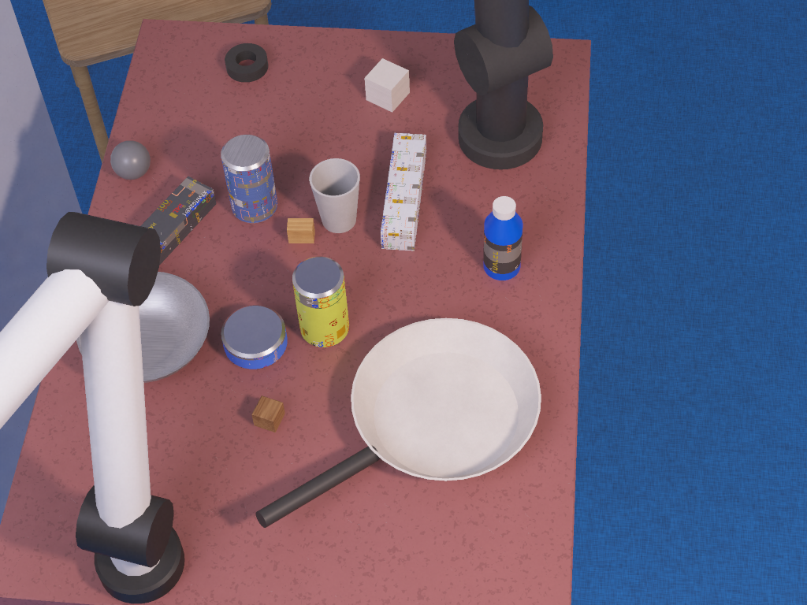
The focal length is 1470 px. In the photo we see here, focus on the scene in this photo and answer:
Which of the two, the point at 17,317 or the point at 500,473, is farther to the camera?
the point at 500,473

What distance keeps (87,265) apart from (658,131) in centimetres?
215.2

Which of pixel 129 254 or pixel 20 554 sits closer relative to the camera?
pixel 129 254

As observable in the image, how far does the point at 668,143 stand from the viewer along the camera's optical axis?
131.08 inches

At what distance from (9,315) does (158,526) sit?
86.7 centimetres

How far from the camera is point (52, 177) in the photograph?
259.4 centimetres

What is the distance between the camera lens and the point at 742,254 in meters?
3.144

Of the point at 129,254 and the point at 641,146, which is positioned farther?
the point at 641,146

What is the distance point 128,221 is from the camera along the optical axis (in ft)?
6.848

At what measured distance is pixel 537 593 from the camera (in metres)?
1.742

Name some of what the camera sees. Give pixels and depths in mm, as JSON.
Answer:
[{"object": "pan", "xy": [433, 407], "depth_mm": 1890}]

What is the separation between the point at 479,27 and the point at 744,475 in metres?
1.260

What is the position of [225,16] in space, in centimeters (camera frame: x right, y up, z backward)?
(-35.8, 57.6, -295.7)

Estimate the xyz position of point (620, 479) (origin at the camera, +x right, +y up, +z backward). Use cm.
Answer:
(42.1, -34.3, -284.2)

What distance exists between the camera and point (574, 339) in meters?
1.948

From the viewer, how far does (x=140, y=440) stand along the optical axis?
5.224ft

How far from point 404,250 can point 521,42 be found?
328mm

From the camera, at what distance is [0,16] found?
2.297m
